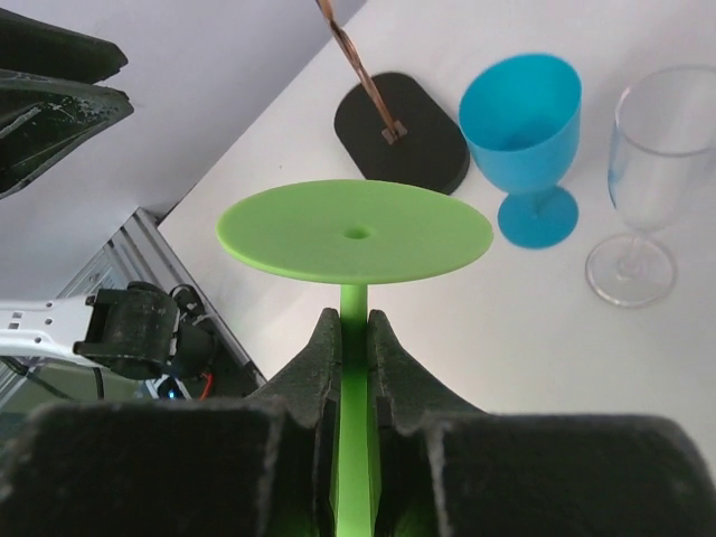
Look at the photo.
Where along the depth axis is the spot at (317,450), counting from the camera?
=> Approx. 5.4cm.
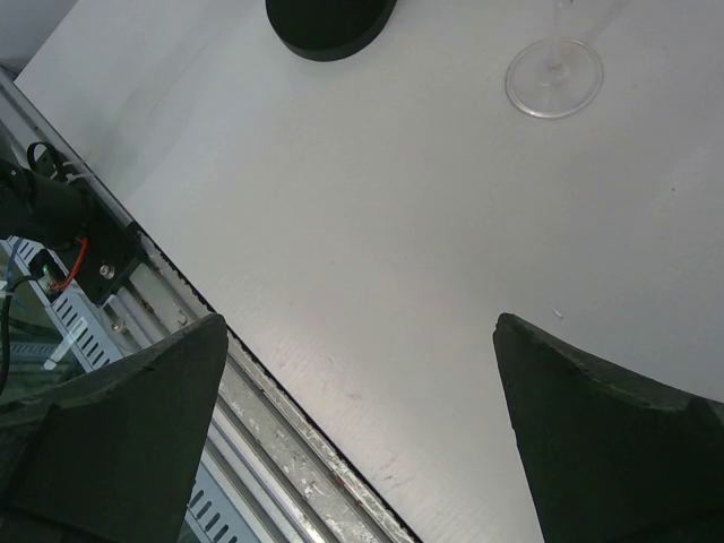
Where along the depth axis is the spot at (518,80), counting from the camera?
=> Approx. 34.6cm.
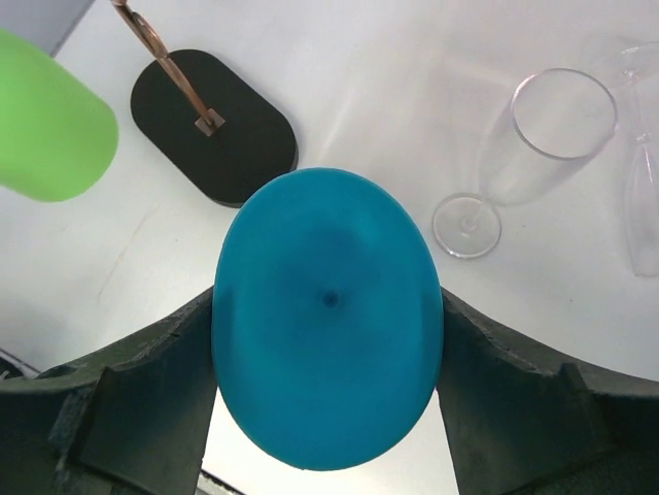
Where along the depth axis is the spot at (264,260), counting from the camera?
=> Approx. 12.4cm.
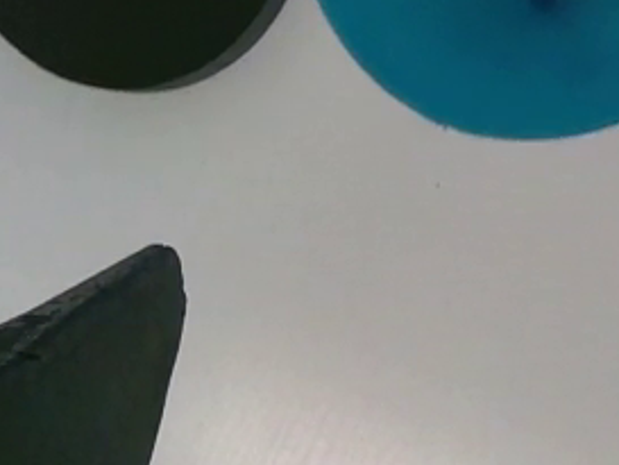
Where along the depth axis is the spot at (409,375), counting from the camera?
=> Approx. 32.3cm.
